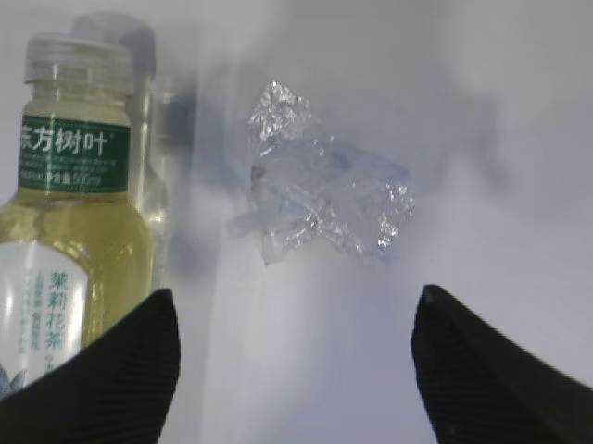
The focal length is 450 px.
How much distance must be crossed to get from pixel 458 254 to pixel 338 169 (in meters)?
0.073

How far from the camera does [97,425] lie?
0.243 feet

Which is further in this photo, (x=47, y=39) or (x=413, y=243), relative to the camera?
(x=413, y=243)

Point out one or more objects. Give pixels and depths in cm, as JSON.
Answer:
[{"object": "crumpled plastic sheet", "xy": [324, 194], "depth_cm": 21.3}]

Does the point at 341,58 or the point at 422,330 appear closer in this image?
the point at 422,330

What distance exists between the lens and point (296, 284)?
229 mm

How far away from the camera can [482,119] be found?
22.0cm

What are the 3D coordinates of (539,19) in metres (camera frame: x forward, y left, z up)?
(0.216, -0.114, 0.087)

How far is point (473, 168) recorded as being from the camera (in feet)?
0.730

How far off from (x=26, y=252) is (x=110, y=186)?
0.125 feet

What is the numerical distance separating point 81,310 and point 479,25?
0.694 feet

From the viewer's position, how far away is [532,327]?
9.08 inches

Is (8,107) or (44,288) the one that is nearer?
(44,288)

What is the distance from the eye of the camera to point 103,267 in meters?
0.173

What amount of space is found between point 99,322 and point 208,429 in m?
0.100

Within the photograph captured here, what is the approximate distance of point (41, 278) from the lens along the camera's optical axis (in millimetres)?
165

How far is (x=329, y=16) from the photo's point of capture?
0.216 m

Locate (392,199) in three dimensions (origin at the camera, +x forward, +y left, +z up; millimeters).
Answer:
(224, -46, 3)
